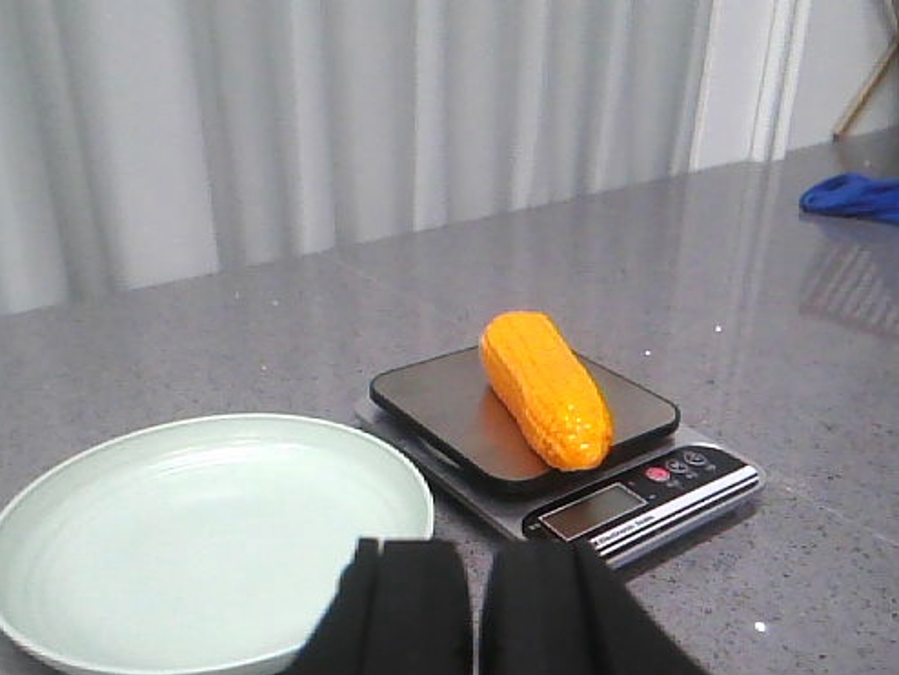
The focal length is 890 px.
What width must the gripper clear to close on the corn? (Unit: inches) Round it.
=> Something like 2 inches.
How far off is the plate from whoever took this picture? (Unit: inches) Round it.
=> About 17 inches from the camera.
